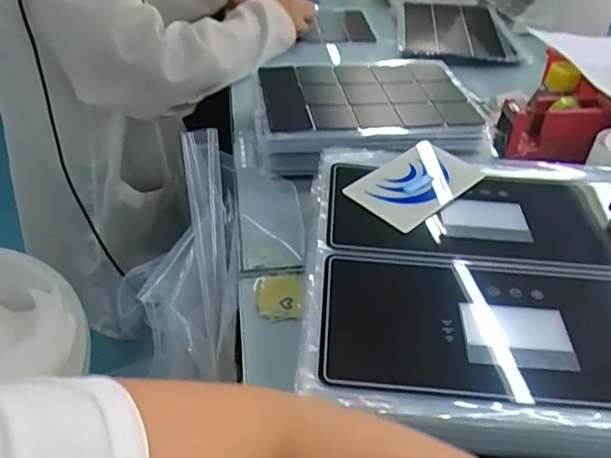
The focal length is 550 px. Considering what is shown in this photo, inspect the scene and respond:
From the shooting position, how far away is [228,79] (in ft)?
2.784

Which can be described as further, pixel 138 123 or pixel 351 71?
pixel 138 123

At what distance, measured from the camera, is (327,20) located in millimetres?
1212

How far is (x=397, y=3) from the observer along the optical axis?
3.686 feet

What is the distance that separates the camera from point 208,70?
87.8 centimetres

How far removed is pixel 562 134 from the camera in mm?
683

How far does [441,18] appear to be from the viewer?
1.135 metres

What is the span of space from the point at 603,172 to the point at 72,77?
29.50 inches

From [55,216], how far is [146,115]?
72.7 cm

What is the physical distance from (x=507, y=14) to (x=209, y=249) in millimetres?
853

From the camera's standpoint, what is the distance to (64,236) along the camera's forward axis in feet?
4.836

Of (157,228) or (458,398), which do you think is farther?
(157,228)

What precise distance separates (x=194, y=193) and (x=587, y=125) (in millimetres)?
483

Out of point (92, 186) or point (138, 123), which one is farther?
point (92, 186)

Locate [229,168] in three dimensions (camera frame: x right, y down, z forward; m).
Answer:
(-0.085, -0.068, 0.609)

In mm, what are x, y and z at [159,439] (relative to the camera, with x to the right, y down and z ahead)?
(-63, 91, 237)

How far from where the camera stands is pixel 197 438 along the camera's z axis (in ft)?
0.787

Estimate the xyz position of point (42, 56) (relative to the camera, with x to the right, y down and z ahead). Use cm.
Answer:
(-39.4, -25.9, 82.0)

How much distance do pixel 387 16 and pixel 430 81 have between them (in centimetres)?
49.3

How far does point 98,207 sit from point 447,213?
712 mm

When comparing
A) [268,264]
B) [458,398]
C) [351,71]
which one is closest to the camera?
[458,398]

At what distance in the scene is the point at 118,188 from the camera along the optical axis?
95.7cm

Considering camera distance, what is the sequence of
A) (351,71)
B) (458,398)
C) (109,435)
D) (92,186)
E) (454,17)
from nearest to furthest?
(109,435), (458,398), (351,71), (92,186), (454,17)
